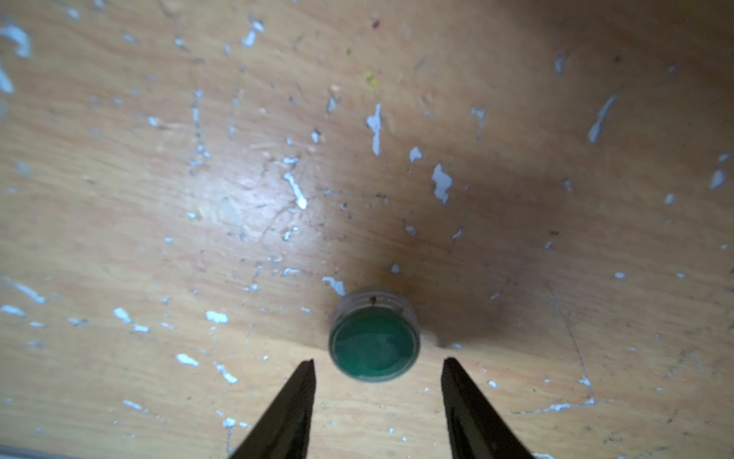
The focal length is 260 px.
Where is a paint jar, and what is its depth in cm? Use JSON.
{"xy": [375, 335], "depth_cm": 8.4}
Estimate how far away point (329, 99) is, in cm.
6.9
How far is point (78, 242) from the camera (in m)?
0.087
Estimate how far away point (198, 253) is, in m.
0.088
